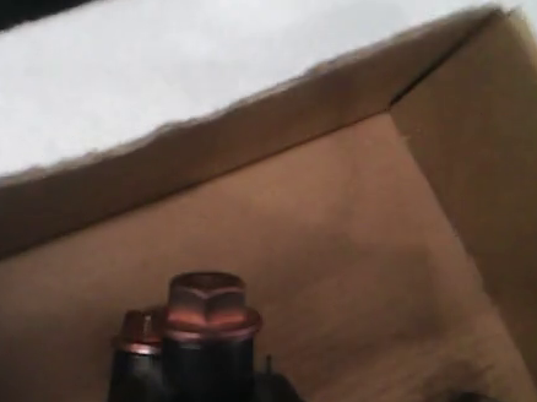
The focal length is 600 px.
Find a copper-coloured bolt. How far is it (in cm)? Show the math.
Pixel: (206, 305)
Endpoints: (168, 307), (247, 307)
Size in pixels = 247 − 168 = 79 px
Real size ≈ 1.4 cm
Distance = focal length × real size / size in pixels = 600 × 1.4 / 79 = 10.6 cm
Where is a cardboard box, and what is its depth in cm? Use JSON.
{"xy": [397, 204], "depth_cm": 17.0}
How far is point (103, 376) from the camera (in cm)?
15.0
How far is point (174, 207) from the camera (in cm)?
15.9
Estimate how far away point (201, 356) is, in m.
0.104
